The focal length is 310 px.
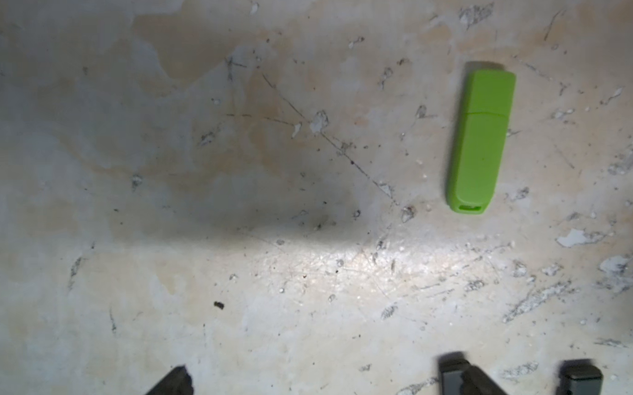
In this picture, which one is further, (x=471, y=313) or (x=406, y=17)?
(x=471, y=313)

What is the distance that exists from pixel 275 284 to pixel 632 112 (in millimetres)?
184

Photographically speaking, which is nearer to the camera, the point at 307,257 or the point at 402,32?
the point at 402,32

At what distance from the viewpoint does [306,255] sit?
153 mm

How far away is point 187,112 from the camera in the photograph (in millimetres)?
140

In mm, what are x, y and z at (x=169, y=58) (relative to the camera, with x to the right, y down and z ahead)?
(-61, -54, 135)

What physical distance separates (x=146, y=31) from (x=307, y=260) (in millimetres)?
115

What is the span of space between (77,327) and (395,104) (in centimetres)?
18.9

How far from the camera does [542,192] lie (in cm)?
14.2

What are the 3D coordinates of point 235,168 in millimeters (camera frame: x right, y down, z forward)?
(-36, -12, 144)

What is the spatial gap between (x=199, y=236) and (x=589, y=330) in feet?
0.69

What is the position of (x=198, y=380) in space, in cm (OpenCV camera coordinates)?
(-6.4, 9.3, 17.1)

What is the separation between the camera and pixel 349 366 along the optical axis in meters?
0.17

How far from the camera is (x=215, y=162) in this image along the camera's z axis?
0.473 ft

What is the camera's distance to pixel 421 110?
13.6 cm

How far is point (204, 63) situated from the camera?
135 millimetres

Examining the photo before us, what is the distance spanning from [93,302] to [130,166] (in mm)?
71

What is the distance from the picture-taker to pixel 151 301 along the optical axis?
161mm

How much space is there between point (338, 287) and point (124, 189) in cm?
11.0

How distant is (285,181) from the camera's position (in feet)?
0.48
